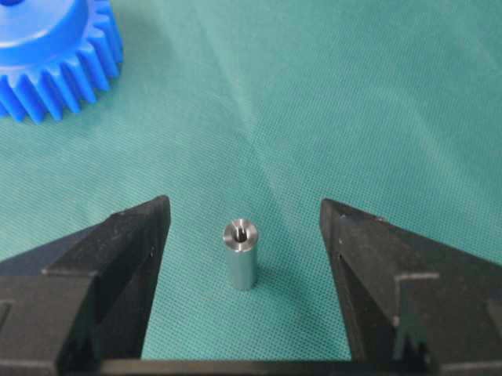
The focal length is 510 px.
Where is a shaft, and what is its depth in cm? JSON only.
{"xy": [241, 254], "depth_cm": 17.2}
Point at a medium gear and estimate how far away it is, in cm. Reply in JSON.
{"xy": [47, 55], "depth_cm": 22.5}
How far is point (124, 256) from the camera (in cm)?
11.0
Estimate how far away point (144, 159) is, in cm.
23.9
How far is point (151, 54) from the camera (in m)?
0.268
